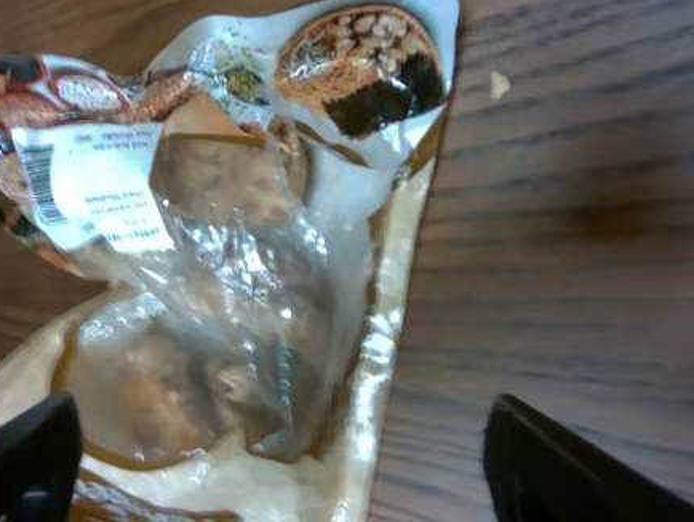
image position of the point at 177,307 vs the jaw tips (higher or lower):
Higher.
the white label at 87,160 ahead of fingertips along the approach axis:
6.5 cm.
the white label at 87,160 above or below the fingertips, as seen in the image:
Above.
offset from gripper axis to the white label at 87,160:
Left by 5.3 cm, up by 3.0 cm.
